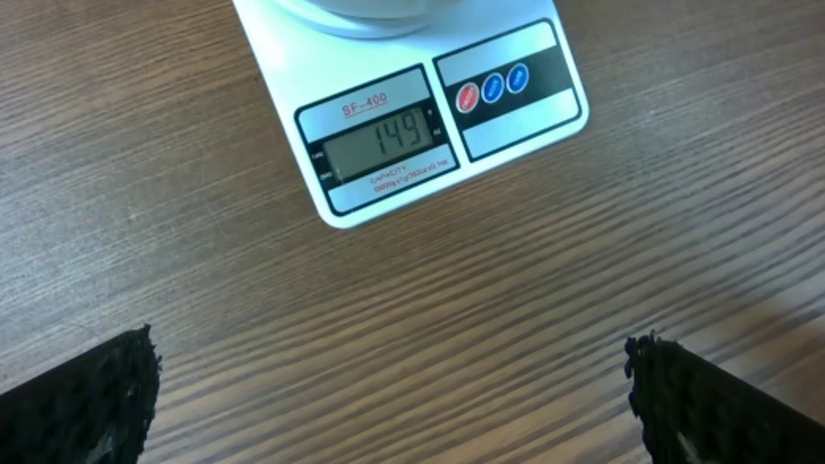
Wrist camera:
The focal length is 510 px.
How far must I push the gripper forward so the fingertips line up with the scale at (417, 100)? ~174 millimetres
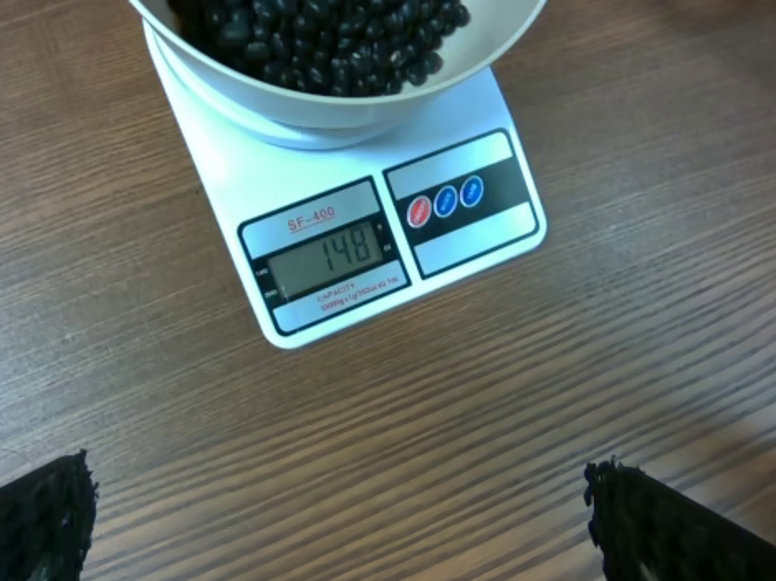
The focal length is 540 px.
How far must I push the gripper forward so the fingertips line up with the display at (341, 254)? ~165 millimetres
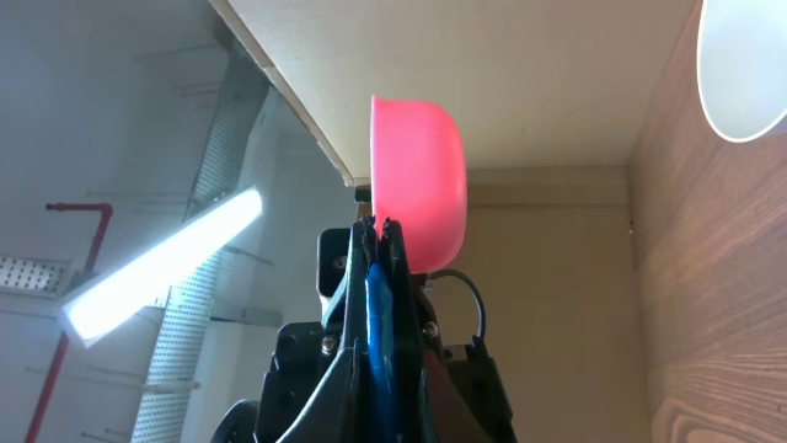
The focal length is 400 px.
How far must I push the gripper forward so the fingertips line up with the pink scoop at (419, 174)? ~51 millimetres
